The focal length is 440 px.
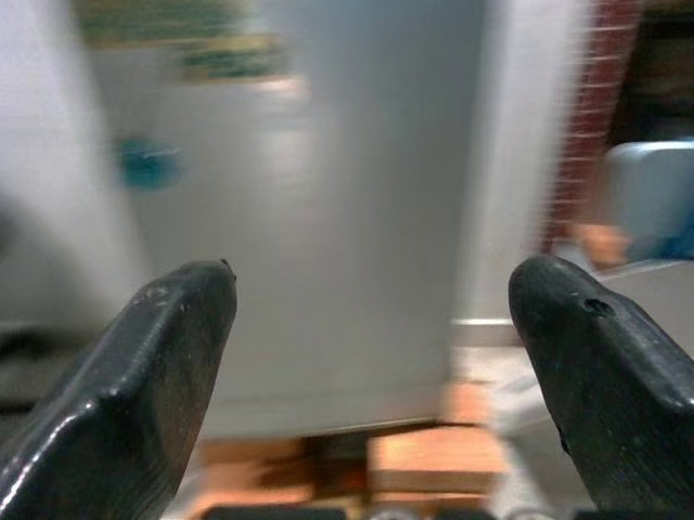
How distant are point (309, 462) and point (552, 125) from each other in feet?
2.854

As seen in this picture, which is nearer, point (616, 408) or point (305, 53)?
point (616, 408)

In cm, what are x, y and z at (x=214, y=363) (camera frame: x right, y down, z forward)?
(-2.8, 2.1, 9.1)

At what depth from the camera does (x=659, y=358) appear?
0.064 meters

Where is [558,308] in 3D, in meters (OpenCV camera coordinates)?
(0.039, 0.009, 0.083)

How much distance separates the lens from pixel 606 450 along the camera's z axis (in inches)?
2.76

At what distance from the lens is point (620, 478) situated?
67 millimetres

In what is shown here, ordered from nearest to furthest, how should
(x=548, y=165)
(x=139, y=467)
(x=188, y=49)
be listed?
(x=139, y=467)
(x=188, y=49)
(x=548, y=165)

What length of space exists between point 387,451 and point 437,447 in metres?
0.093

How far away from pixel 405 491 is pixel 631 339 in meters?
0.838

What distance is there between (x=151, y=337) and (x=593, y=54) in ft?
3.433

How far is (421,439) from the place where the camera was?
0.826 m

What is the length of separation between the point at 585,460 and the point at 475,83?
496mm

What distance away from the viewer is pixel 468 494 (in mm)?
785

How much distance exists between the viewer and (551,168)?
0.971 metres

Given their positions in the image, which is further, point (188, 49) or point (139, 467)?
point (188, 49)

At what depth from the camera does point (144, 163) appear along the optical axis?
53.5 cm

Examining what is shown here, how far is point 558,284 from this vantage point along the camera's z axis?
86mm

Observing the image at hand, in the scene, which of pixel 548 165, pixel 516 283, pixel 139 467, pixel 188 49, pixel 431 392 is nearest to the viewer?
pixel 139 467

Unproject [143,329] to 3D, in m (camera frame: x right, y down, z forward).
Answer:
(-0.032, 0.011, 0.067)

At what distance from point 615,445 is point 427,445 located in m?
0.818

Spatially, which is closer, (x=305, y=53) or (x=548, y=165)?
(x=305, y=53)

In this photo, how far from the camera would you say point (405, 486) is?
0.791 metres
